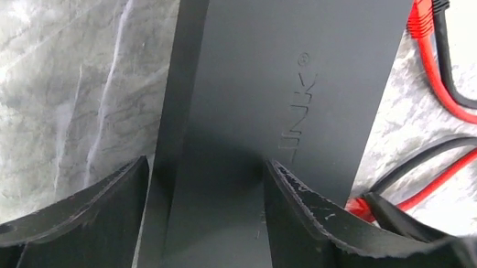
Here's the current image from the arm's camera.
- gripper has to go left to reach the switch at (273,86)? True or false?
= False.
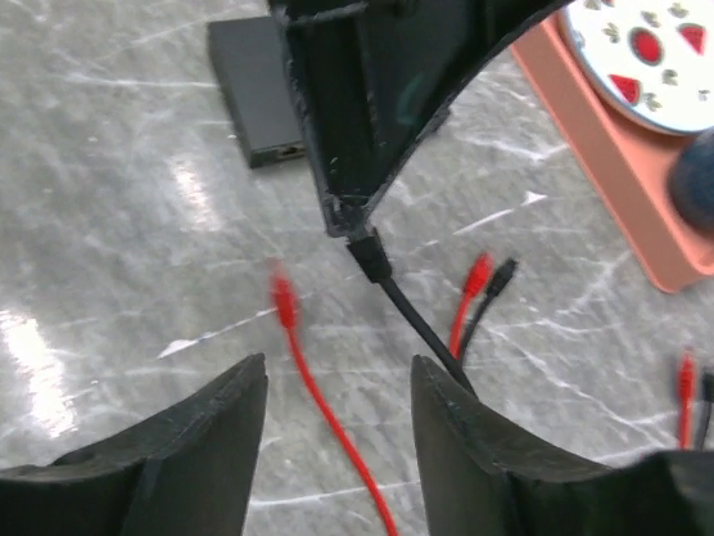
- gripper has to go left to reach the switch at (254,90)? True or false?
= True.
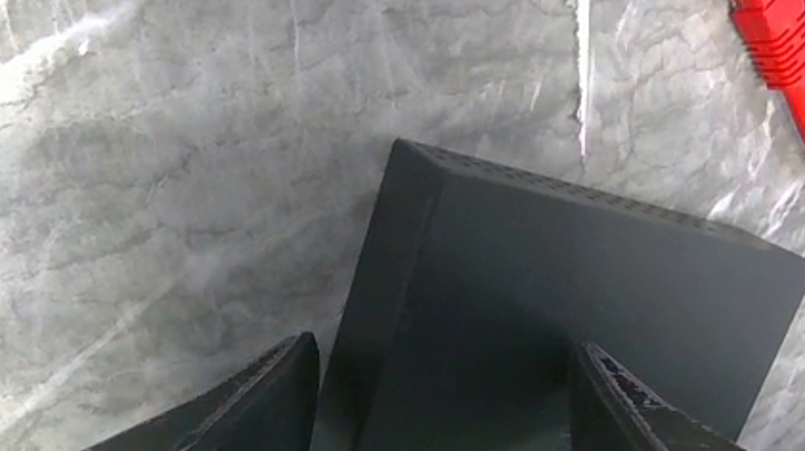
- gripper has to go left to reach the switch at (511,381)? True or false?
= False.
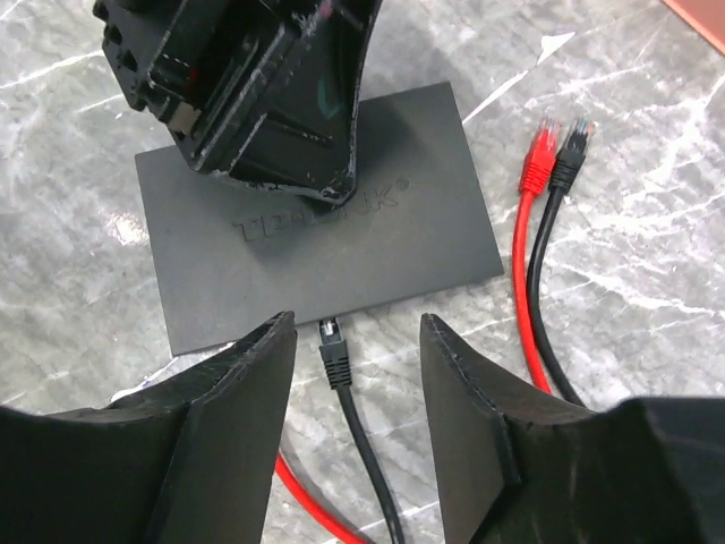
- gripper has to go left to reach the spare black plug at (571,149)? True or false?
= False.
